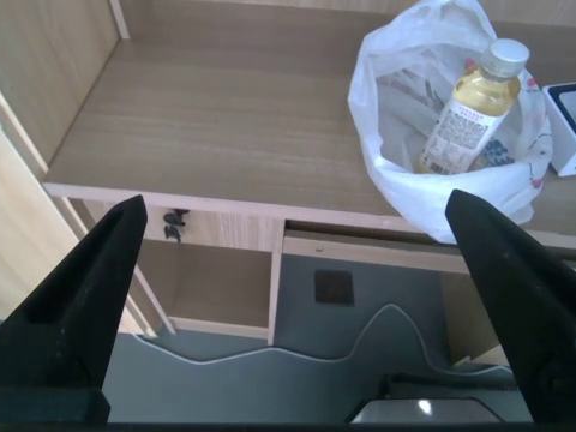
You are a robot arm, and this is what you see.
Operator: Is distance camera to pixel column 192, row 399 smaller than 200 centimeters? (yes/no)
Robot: yes
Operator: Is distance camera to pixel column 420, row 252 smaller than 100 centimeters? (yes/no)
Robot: yes
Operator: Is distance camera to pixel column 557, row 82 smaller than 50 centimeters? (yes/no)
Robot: no
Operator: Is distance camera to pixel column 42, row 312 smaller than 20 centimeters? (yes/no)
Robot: yes
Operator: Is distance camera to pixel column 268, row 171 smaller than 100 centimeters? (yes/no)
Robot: yes
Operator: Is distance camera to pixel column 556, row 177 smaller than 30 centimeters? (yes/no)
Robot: no
